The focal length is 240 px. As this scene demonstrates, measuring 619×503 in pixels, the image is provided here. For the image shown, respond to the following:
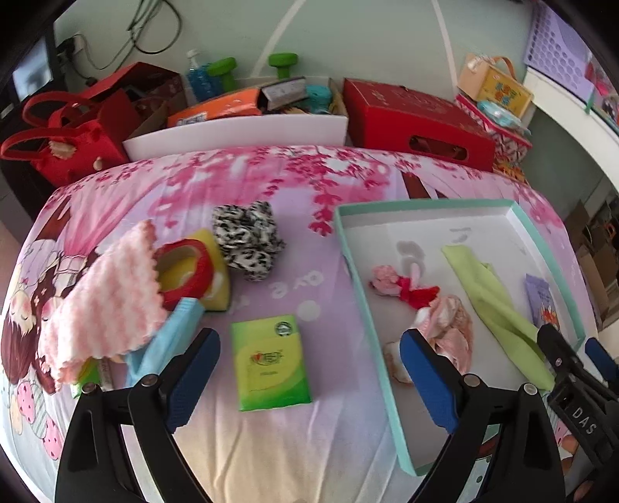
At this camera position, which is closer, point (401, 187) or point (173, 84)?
point (401, 187)

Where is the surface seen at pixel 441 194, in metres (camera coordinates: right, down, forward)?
(0.179, -0.097, 0.276)

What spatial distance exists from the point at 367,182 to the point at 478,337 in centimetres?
21.7

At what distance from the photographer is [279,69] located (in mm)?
422

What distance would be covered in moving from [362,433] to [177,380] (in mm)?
136

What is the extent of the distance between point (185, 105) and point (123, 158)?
29.8cm

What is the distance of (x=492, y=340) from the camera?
0.556 feet

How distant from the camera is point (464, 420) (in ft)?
0.154

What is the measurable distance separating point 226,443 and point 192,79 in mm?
692

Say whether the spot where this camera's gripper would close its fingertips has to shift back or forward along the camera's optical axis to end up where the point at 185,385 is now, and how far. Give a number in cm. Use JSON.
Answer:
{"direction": "back", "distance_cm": 6.0}

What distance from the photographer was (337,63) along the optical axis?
44.2cm

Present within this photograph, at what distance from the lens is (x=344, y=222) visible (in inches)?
9.03

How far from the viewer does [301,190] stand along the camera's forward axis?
0.865 ft

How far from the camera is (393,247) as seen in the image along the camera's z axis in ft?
0.738

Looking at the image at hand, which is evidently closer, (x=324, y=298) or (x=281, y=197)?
(x=324, y=298)

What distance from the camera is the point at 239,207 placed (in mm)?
196

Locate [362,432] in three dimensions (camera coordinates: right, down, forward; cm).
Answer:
(3.9, 11.9, 13.8)

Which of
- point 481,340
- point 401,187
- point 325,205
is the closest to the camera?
point 481,340

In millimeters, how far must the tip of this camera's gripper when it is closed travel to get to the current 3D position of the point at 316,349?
51

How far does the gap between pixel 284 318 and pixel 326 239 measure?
9.8 centimetres

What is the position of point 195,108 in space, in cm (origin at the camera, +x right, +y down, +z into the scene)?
(-20.5, -28.9, 32.8)

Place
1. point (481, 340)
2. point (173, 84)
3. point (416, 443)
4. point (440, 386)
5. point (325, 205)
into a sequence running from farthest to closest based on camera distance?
point (173, 84) > point (325, 205) > point (481, 340) > point (416, 443) > point (440, 386)

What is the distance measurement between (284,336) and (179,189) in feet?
0.767

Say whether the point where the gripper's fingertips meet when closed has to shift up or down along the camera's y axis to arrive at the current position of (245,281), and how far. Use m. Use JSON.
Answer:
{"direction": "up", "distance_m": 0.022}

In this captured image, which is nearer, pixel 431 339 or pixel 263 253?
pixel 431 339

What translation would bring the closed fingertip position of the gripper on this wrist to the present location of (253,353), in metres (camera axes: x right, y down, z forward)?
(-0.036, 0.022, 0.015)

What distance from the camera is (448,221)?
0.814 ft
